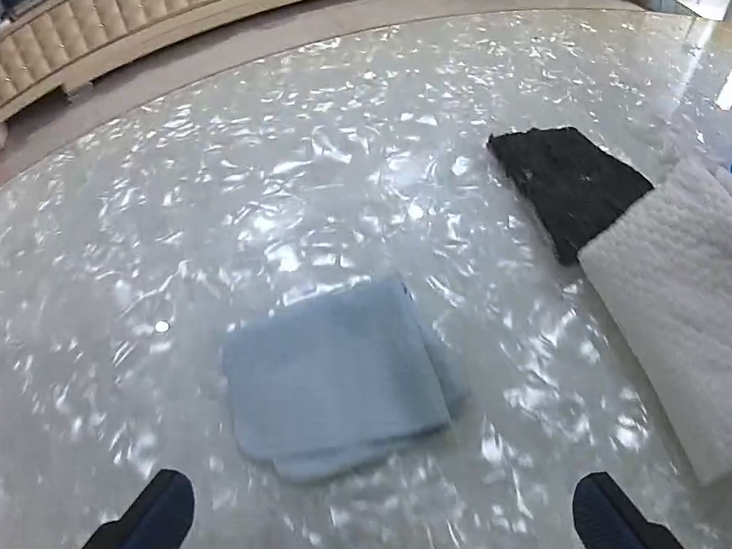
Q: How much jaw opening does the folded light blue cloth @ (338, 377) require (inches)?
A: 3.9 inches
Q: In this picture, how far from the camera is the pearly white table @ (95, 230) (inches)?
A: 9.2 inches
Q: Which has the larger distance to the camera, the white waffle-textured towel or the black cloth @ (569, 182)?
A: The black cloth
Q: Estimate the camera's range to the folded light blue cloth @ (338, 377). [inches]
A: 7.5 inches
